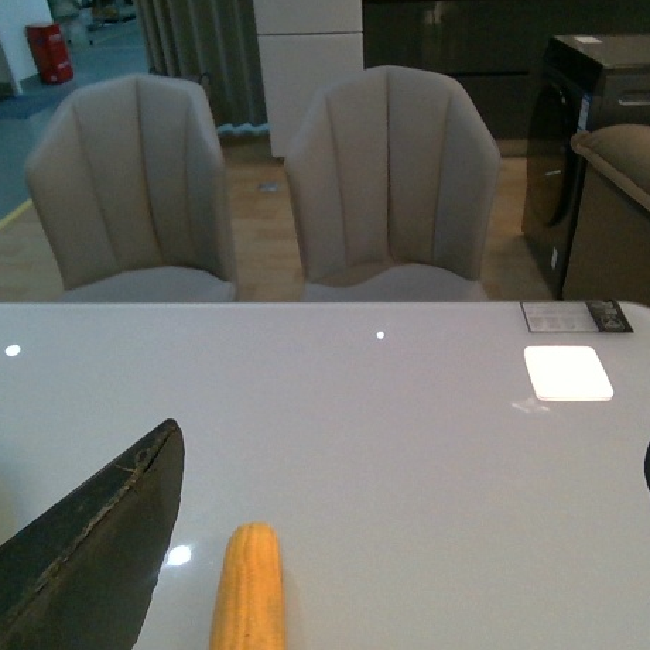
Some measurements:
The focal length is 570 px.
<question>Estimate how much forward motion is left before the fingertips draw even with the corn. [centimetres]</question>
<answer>14.7 centimeters</answer>
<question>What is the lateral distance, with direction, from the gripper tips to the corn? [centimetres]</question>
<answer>left by 8.7 centimeters</answer>
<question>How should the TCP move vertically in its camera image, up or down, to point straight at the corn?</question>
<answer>down</answer>
